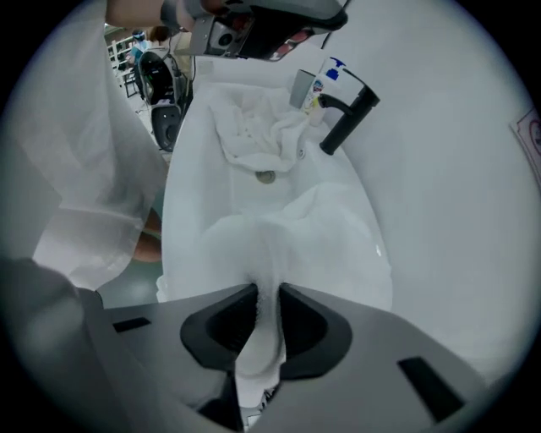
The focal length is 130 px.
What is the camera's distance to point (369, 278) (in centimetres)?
20.6

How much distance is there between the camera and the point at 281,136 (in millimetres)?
306

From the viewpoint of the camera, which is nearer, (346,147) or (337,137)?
(337,137)

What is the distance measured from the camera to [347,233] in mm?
230

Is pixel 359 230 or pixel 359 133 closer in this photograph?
pixel 359 230

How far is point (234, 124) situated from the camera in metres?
0.277

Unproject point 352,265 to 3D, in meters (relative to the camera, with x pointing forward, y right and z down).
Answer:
(0.210, 0.152, 0.089)

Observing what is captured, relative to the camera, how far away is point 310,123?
317 mm

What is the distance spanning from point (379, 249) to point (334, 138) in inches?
10.99

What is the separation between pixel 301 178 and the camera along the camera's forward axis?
32.3 cm

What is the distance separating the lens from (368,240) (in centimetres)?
22.9

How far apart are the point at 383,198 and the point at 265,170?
0.310 m

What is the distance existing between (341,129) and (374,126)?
11.3 cm

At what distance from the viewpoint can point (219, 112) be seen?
0.808 ft

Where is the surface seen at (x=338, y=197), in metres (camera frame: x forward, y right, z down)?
(0.255, 0.144, -0.047)

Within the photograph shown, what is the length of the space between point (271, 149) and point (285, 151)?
3.8cm

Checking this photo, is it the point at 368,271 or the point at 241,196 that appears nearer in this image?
the point at 368,271
